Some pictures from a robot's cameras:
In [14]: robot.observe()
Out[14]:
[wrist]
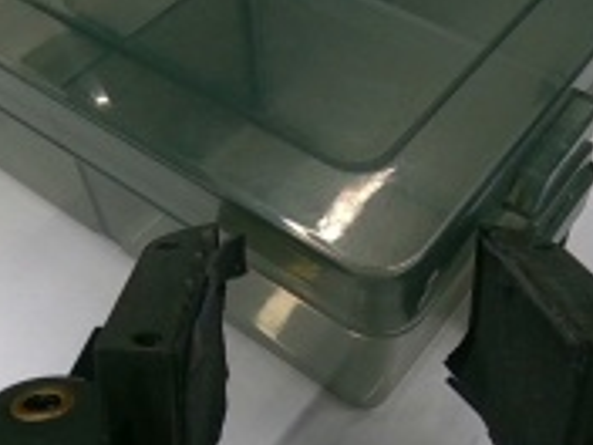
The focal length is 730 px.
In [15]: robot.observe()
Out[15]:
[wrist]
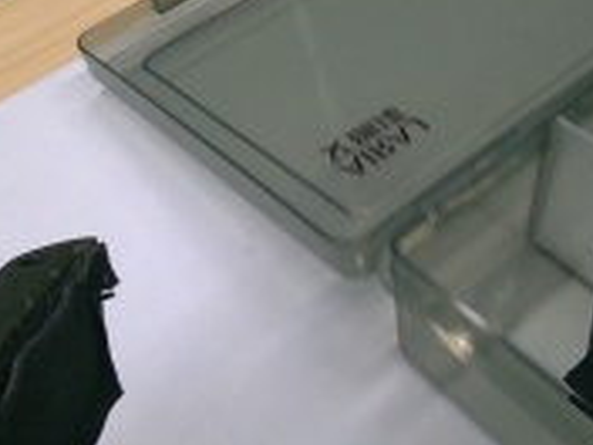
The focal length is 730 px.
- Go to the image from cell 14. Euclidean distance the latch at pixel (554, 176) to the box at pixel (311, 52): 0.04 meters
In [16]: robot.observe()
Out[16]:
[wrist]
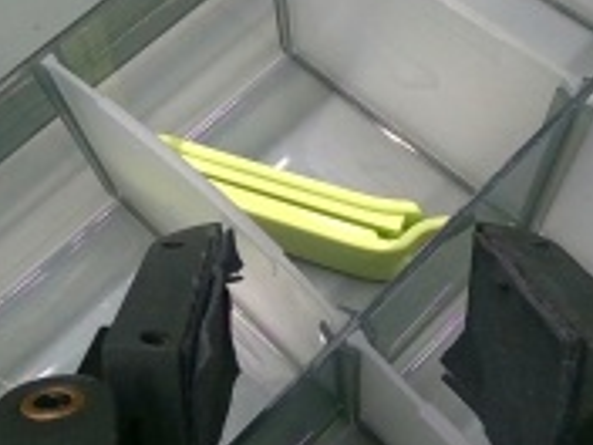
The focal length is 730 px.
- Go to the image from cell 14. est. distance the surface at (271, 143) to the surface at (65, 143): 0.03 meters
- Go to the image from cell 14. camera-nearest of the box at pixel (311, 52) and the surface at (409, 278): the surface at (409, 278)
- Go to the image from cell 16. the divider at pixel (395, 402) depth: 0.09 meters
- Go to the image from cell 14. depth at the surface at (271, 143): 0.09 meters
